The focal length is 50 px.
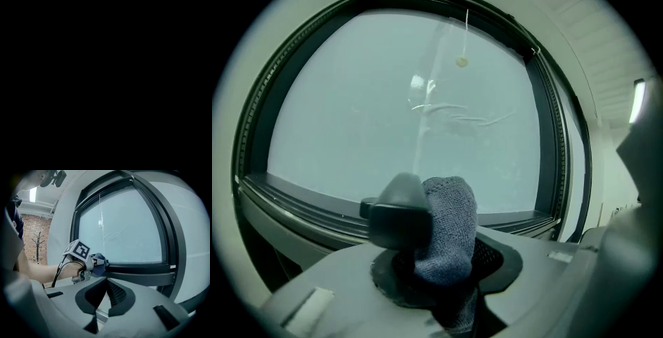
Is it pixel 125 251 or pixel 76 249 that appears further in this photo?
pixel 125 251

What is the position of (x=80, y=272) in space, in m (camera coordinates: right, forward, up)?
(-0.096, 0.170, -0.072)

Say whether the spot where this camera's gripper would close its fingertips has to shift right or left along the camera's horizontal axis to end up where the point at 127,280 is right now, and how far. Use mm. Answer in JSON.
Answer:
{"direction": "right", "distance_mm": 123}

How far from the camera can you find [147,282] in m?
0.17

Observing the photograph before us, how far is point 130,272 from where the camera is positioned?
220 mm

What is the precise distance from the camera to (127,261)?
30.1 centimetres

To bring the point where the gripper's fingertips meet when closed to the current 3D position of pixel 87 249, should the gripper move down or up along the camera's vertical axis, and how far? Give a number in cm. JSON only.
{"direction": "up", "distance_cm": 6.8}

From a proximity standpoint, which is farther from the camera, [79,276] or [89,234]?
[89,234]

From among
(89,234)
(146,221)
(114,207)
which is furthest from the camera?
(89,234)

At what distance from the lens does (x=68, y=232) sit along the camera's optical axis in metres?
0.54

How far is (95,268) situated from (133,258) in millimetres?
233

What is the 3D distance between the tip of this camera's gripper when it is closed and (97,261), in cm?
12.7

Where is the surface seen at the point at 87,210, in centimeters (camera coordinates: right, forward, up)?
(-24.0, 51.3, 57.2)

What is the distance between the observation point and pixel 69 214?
52.4cm

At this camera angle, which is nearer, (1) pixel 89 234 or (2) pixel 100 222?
(2) pixel 100 222

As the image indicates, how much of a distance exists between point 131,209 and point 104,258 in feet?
1.30

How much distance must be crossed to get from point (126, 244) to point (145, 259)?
14.8 cm

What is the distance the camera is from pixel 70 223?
547mm

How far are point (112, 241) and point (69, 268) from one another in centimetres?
30.2

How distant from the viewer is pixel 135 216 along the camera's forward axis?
0.847ft

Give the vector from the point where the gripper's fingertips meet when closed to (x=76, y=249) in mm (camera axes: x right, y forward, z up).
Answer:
(-88, 44, 65)

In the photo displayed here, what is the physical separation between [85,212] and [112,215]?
0.45 m

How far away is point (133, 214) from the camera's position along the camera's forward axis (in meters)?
0.26

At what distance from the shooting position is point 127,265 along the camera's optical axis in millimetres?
237

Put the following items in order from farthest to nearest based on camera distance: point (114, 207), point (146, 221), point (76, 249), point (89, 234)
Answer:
point (89, 234)
point (114, 207)
point (146, 221)
point (76, 249)

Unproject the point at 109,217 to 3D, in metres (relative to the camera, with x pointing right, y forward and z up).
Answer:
(0.032, 0.360, 0.295)

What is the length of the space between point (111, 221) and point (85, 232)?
0.32 meters
